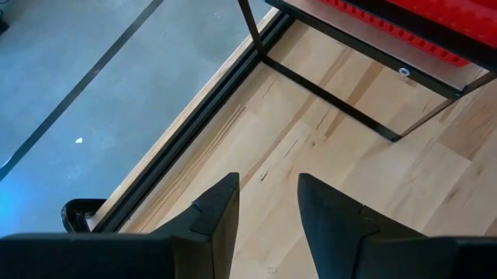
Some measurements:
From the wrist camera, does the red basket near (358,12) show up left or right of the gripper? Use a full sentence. To center on the red basket near (358,12), the arm must translate right.
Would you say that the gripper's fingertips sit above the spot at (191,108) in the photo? No.
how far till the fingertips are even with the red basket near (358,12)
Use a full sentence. The fingertips would draw level with the red basket near (358,12) after a forward move of 9.5 cm.
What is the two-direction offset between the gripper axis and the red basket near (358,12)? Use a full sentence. To line the gripper up with the red basket near (358,12) in its own frame, it should move 6.3 cm right and 8.0 cm up.
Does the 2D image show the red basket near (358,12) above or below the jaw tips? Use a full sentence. The red basket near (358,12) appears above the jaw tips in the 2D image.
